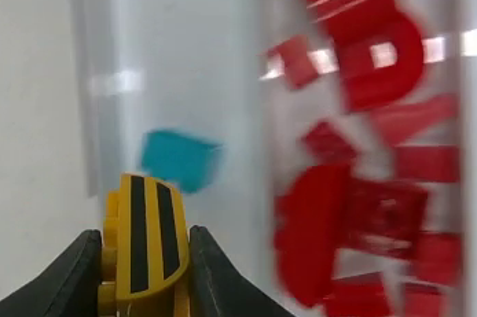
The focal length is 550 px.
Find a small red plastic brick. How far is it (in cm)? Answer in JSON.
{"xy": [323, 139], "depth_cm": 25.5}
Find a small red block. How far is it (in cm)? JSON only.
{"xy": [421, 299], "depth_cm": 23.9}
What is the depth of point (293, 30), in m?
0.256
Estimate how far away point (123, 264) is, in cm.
13.0
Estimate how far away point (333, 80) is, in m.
0.253
